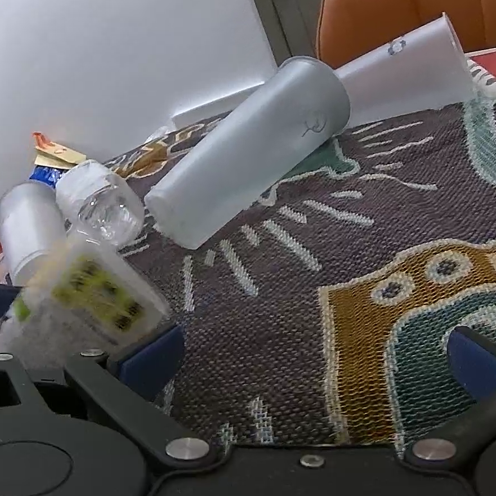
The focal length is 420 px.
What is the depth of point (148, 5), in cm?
150.4
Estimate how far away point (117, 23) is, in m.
1.528
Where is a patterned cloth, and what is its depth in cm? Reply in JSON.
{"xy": [317, 312], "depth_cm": 20.2}
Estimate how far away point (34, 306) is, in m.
0.147
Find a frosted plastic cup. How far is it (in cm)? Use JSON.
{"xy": [301, 106], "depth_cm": 32.9}
